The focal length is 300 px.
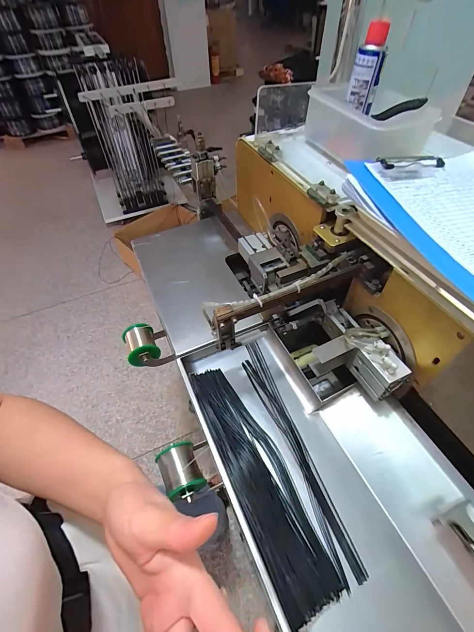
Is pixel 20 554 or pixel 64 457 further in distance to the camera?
pixel 64 457

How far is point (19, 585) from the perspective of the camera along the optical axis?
166 millimetres

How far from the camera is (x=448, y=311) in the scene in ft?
1.142

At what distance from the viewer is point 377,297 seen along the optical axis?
450 millimetres

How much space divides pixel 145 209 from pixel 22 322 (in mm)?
1074

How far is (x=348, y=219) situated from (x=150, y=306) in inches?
57.32

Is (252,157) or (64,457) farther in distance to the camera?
(252,157)

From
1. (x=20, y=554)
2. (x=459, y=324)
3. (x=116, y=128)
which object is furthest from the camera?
(x=116, y=128)

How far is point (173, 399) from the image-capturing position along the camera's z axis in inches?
54.45

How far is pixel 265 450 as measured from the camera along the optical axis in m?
0.472

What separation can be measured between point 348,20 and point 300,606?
42.09 inches

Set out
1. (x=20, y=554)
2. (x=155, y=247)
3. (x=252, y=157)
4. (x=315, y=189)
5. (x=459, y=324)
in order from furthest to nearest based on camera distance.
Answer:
(x=155, y=247) > (x=252, y=157) > (x=315, y=189) > (x=459, y=324) > (x=20, y=554)

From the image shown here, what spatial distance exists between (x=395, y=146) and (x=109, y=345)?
4.872ft

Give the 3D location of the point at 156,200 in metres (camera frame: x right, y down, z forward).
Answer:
(-0.566, -0.816, 2.116)

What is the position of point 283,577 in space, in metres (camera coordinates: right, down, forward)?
(0.057, 0.321, 0.367)

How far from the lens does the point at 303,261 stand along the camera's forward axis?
0.503 m

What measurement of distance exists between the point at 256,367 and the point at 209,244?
0.351 m

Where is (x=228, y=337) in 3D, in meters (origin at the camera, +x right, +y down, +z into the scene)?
(-0.013, 0.032, 0.450)

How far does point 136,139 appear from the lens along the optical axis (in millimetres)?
2046

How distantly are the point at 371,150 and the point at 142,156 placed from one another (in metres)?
2.106

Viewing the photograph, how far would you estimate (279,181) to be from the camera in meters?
0.618

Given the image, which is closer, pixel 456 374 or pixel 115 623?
pixel 115 623

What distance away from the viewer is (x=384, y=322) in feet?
1.477
